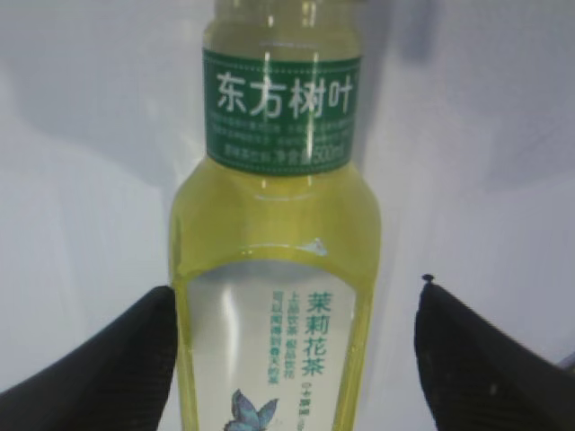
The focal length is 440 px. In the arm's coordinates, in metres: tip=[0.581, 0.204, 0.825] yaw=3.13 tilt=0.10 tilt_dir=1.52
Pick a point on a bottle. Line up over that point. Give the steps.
Bottle: at (274, 231)
Going straight down, the gripper lands at: (295, 317)
Error right in the image ≈ -0.005 m
Error up in the image ≈ 0.028 m
Image right, in the arm's axes = (cos(yaw), sin(yaw)) = (cos(3.13), sin(3.13)) = (-1.000, 0.012)
Image up, in the arm's axes = (-sin(yaw), cos(yaw)) = (-0.012, -1.000)
Move = error right · image right + error up · image up = -0.005 · (-1.000, 0.012) + 0.028 · (-0.012, -1.000) = (0.005, -0.028) m
New position = tip + move = (0.581, 0.204) + (0.005, -0.028) = (0.586, 0.176) m
Length of the move = √(0.005² + (-0.028)²) = 0.028 m
Lined up before the move (within 0.02 m)? 0.028 ≥ 0.02, so no
